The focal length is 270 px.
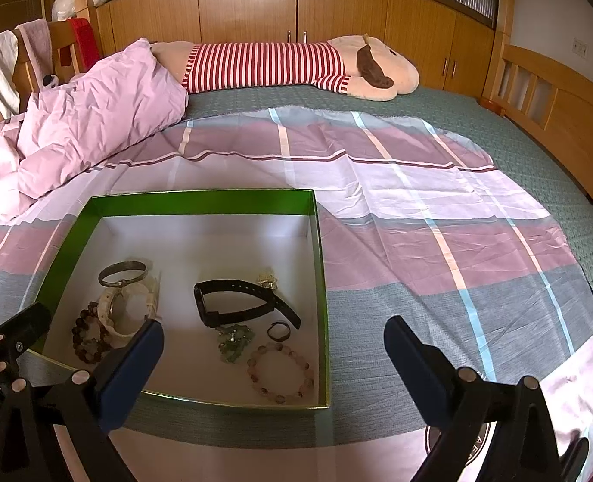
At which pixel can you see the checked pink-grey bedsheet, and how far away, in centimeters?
(409, 222), 35.5 centimeters

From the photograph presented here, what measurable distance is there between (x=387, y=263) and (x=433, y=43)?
124.3 centimetres

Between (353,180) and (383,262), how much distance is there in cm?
17.1

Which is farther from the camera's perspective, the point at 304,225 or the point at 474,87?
the point at 474,87

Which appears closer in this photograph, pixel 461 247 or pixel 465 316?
pixel 465 316

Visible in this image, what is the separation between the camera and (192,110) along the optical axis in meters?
0.628

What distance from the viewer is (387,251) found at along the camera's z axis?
0.317m

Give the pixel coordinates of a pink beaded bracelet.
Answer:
[282, 371]

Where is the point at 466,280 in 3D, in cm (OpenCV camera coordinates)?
(22.2, 5.0, 29.2)

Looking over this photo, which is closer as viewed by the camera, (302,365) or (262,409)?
(262,409)

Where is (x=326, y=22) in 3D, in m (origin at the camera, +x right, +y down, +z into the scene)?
(0.144, -0.887, 0.802)

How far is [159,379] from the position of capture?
198 mm

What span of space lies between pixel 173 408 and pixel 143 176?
38.7 centimetres

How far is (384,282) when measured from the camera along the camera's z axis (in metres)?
0.269

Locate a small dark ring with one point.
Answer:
(278, 331)

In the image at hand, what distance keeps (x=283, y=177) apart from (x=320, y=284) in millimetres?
249

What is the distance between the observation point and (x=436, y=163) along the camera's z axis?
0.482 m

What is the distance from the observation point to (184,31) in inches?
29.21

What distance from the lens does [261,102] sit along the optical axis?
66.4 cm

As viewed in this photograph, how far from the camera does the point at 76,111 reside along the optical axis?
0.370 metres
